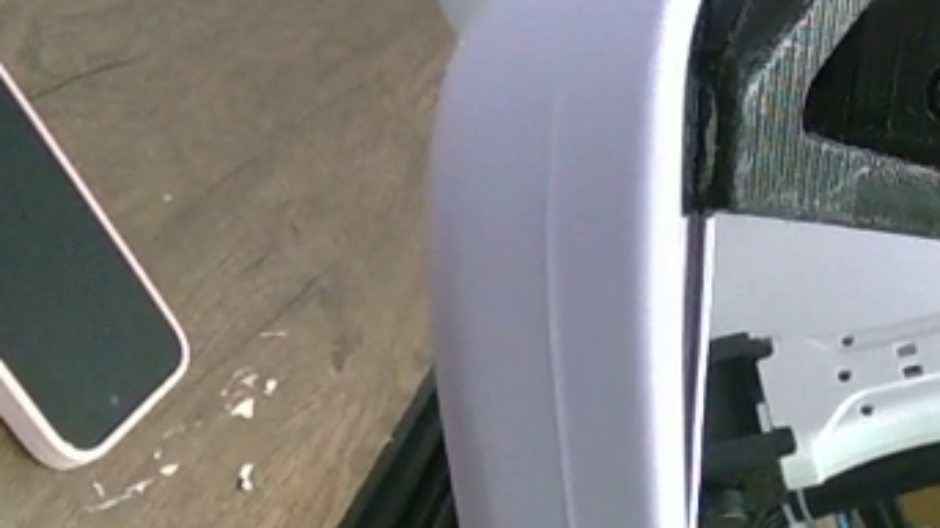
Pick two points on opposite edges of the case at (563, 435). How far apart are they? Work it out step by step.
Physical size ≈ 1.3 cm
Edge pixels: (448, 430), (689, 442)
Apparent size = √((689 - 448)² + (442 - 430)²) = 241 px
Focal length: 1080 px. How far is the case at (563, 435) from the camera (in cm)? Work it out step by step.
Distance = focal length · physical size / apparent size = 1080 · 1.3 / 241 = 5.8 cm
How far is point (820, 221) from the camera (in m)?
0.127
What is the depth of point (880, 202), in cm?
13.9
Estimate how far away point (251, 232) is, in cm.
45.3
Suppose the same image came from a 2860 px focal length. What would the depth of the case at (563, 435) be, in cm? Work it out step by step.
Distance = focal length · physical size / apparent size = 2860 · 1.3 / 241 = 15.4 cm
